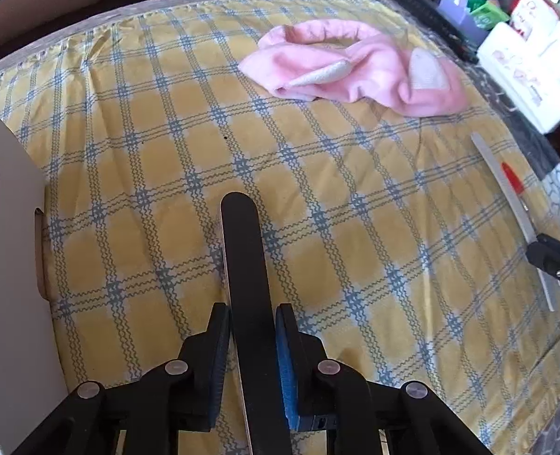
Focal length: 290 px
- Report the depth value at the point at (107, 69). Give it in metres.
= 0.171
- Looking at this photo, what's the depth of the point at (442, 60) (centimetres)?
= 19.5
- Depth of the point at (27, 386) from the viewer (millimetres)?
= 64
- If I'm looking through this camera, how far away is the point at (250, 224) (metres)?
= 0.137
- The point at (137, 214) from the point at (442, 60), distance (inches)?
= 10.6
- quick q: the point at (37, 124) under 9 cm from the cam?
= No
